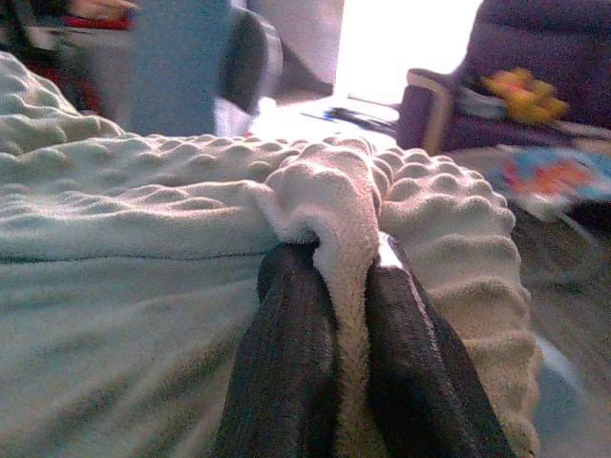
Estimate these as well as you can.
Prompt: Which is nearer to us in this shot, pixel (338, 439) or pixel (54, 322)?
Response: Pixel (338, 439)

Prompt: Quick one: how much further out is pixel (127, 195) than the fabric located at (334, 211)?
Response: 5.3 centimeters

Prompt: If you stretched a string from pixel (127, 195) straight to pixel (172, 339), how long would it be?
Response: 6.3 centimeters

